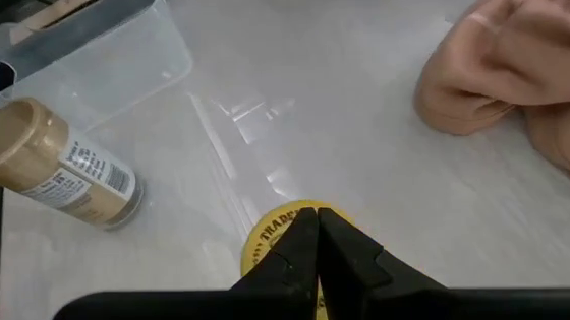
Q: how far away is pixel <540, 261> from the camera in this shot
(in mm) Roughly is fine. Reply in plain English.
A: The z-distance from the camera to pixel <540, 261> is 188 mm.
Q: What is the distance between pixel <225, 210> and pixel <431, 134>, measured point to point? (in mm) Roughly is fine. Reply in plain English.
A: The segment joining pixel <225, 210> and pixel <431, 134> has a length of 172 mm.
Q: Is pixel <295, 22> more in the foreground than pixel <268, 100>? (yes/no)
A: No.
Q: How much further from the camera does pixel <349, 93> appear to be than pixel <68, 184>? (in mm) Roughly is fine. Reply in plain English.
A: Subtracting the depth of pixel <68, 184> from that of pixel <349, 93> gives 60 mm.
Q: Is pixel <431, 134> in excess of 330 mm from the lens? (yes/no)
A: No.
Q: What distance is pixel <225, 210> from the camera at? (in mm) Roughly is fine. Reply in plain English.
A: Pixel <225, 210> has a depth from the camera of 268 mm.
Q: Next, the distance between pixel <349, 93> and pixel <268, 100>. (in mm) Roughly is fine. Reply in plain English.
A: A straight line from pixel <349, 93> to pixel <268, 100> would be 77 mm long.
Q: How far is pixel <295, 22> away from pixel <540, 261>? (in mm) Roughly is fine. Reply in plain English.
A: In the real scene, pixel <295, 22> and pixel <540, 261> are separated by 308 mm, point to point.
